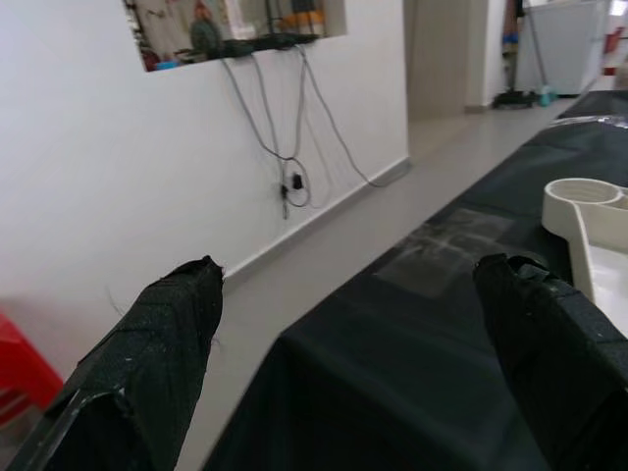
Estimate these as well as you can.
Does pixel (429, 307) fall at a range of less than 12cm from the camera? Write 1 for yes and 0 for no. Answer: 0
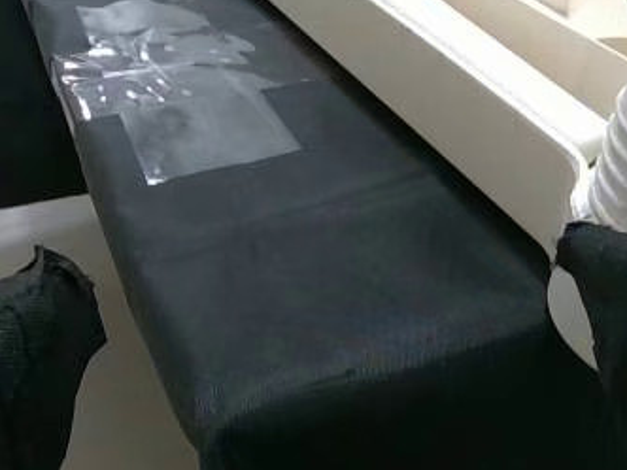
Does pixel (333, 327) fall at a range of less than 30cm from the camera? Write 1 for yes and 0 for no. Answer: 1
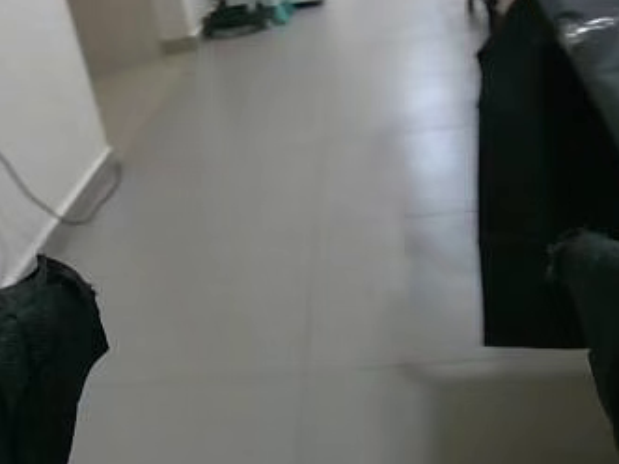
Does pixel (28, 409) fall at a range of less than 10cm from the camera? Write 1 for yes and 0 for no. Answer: 1
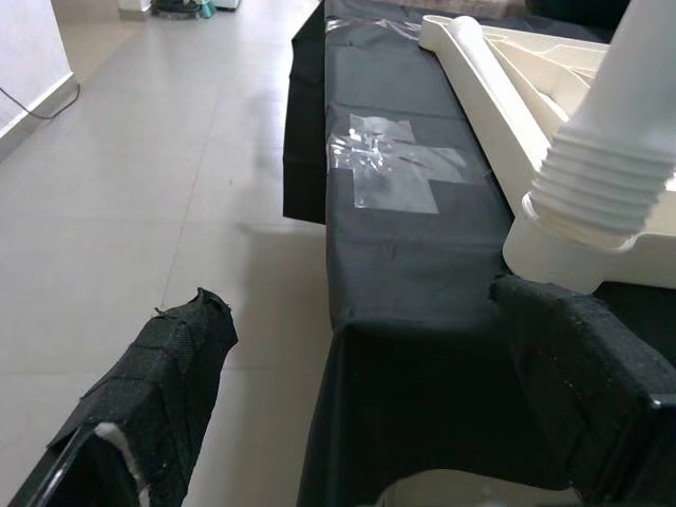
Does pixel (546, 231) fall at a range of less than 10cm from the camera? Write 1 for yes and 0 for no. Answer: 0
